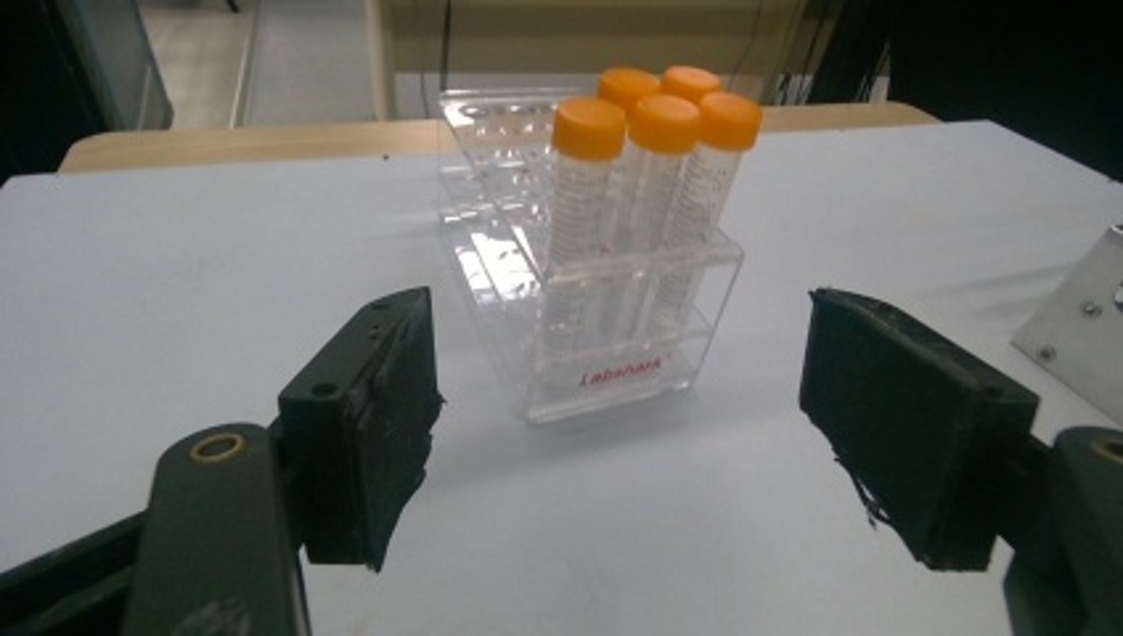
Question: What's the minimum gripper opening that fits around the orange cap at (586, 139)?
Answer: 2.0 centimetres

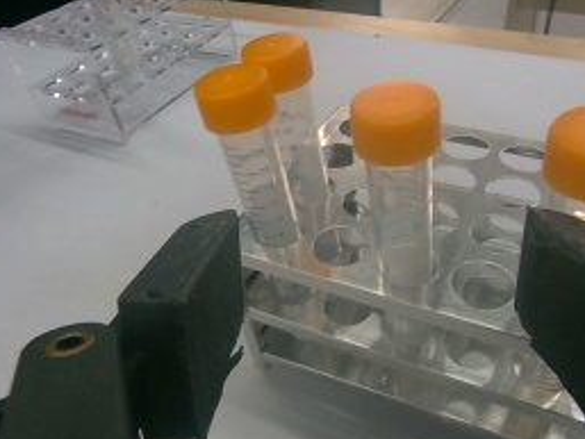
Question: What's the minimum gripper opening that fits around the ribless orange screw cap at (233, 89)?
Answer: 1.8 centimetres

